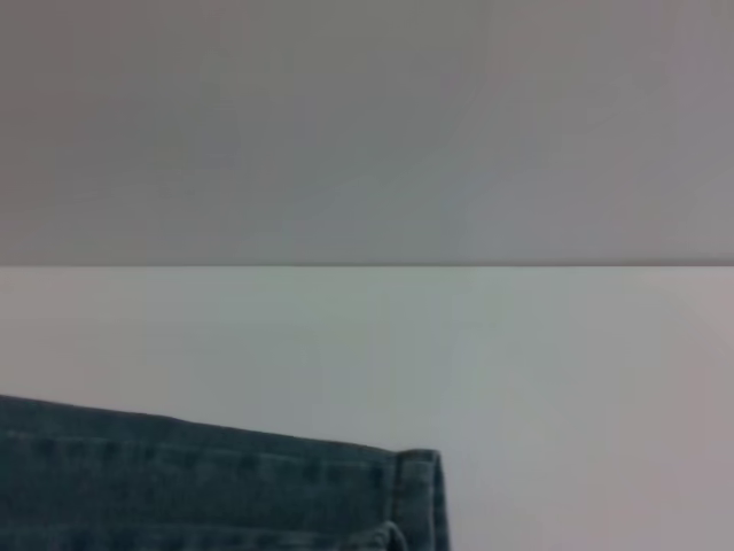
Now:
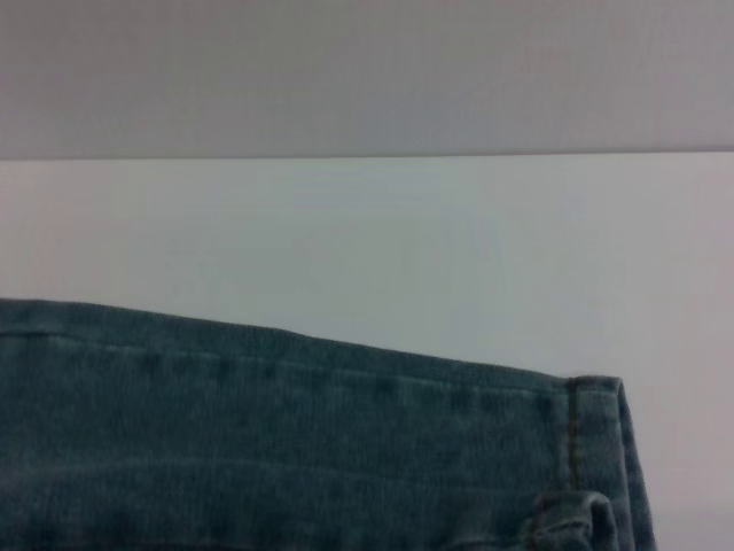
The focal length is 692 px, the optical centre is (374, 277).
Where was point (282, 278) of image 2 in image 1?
[171, 371]
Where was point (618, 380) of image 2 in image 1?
[436, 452]
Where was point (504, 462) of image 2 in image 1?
[339, 522]
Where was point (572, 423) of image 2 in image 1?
[397, 487]
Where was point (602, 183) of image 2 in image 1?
[446, 290]
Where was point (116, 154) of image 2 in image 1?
[31, 262]
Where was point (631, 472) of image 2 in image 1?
[439, 527]
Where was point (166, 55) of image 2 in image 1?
[79, 183]
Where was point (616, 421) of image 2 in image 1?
[429, 485]
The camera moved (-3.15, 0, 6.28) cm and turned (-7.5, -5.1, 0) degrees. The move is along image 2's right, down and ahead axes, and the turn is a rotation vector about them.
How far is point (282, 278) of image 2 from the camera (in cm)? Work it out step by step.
In image 1: (171, 371)
Lens distortion: small
Corrected for the turn = (171, 371) rotated by (7.5, 5.1, 0) degrees = (238, 279)
Disparity in x = 238 − 282 = -44 px
Pixels from centre = 238 − 374 = -136 px
Depth = (focal length × move right − pixels from centre × move ahead) / disparity = (692 × (-3.15) − (-136) × 6.28) / (-44) = (-2179.8 − (-854.08)) / (-44) = -1325.72 / (-44) = 30.1 cm
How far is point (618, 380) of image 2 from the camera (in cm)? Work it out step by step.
In image 1: (436, 452)
Lens distortion: small
Corrected for the turn = (436, 452) rotated by (7.5, 5.1, 0) degrees = (497, 360)
Disparity in x = 497 − 618 = -121 px
Pixels from centre = 497 − 374 = 123 px
Depth = (focal length × move right − pixels from centre × move ahead) / disparity = (692 × (-3.15) − 123 × 6.28) / (-121) = (-2179.8 − 772.44) / (-121) = -2952.24 / (-121) = 24.4 cm
